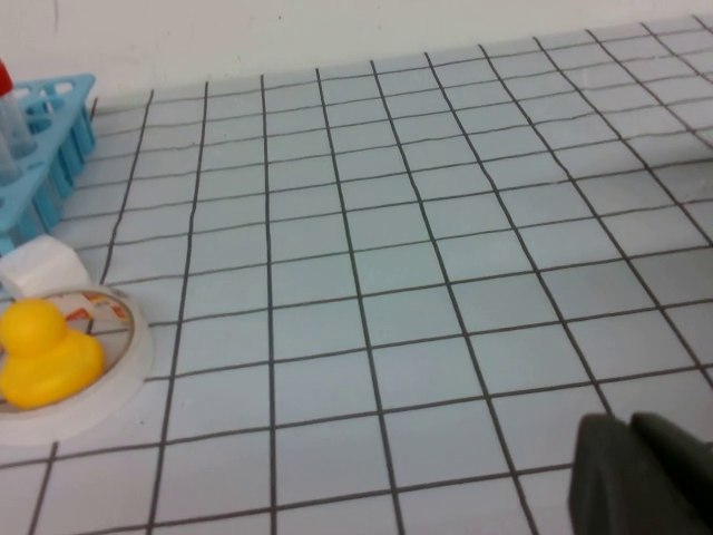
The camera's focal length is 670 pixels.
The yellow duck at x=45, y=354 to the point at x=501, y=383, how far? Answer: 0.195 metres.
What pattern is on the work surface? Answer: It has a grid of dark lines on a pale background.
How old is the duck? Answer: I can't tell the duck's age from a photo.
Camera-to-yellow duck at x=45, y=354 range? Answer: 0.288 metres.
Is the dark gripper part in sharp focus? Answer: No, it's blurry.
Estimate the camera's range to the point at x=21, y=497. Answer: 0.261 metres.
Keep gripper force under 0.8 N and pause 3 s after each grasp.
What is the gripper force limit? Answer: 0.8 N
